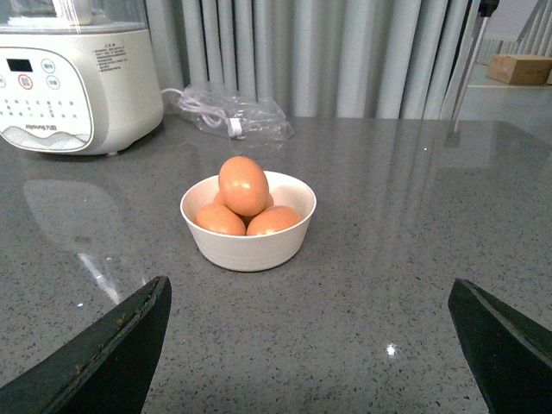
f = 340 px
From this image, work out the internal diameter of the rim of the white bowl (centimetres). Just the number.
11.2
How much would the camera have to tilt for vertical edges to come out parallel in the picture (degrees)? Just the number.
30
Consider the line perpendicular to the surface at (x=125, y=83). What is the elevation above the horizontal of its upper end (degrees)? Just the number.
1
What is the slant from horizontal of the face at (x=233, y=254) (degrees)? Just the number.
75
